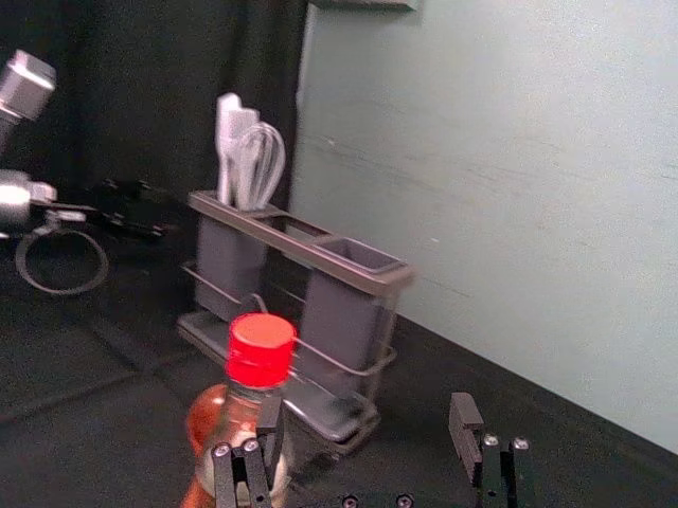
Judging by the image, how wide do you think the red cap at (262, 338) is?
Approximately 1.1 inches

